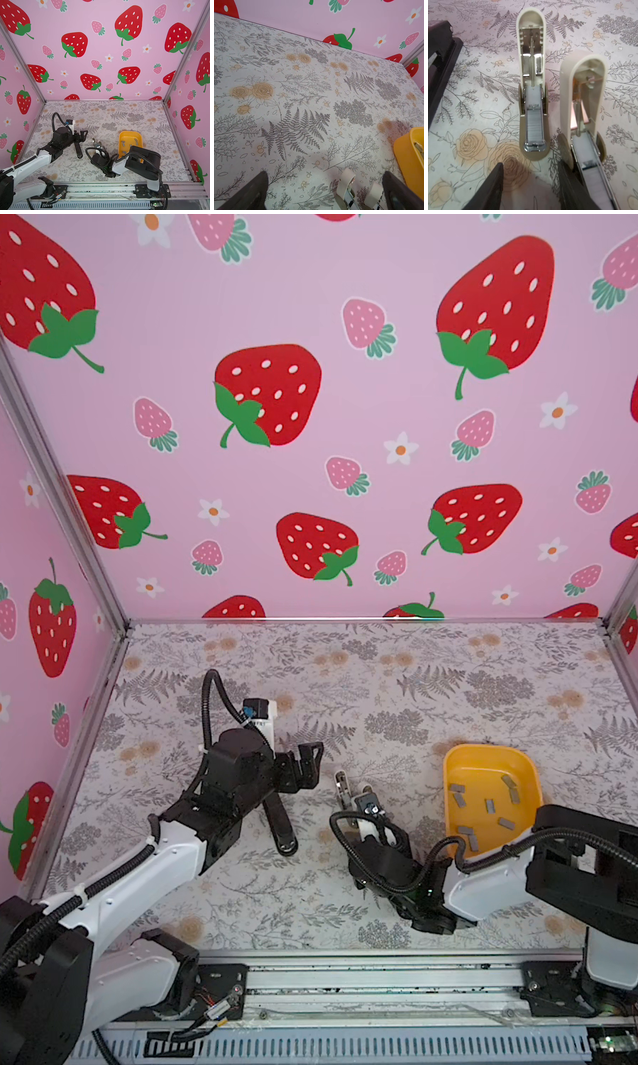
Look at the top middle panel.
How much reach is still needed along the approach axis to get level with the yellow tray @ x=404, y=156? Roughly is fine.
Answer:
6 in
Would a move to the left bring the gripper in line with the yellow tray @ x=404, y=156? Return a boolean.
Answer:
false
